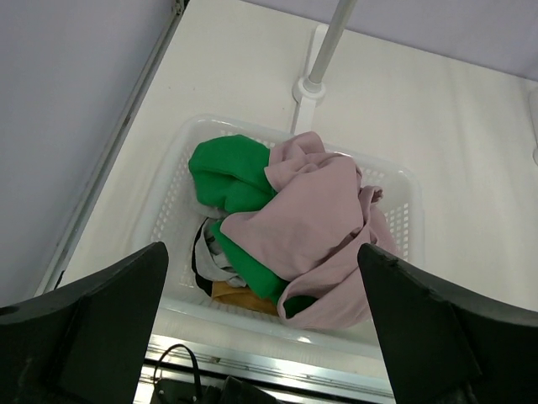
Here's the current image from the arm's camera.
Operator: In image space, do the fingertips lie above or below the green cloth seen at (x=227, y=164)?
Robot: below
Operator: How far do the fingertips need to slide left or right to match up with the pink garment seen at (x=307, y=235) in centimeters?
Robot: 4.0cm right
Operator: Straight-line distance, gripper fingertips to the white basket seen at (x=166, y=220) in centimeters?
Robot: 29.4cm
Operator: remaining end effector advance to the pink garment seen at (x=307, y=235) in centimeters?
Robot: 11.6cm
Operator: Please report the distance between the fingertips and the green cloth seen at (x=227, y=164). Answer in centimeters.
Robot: 25.9cm
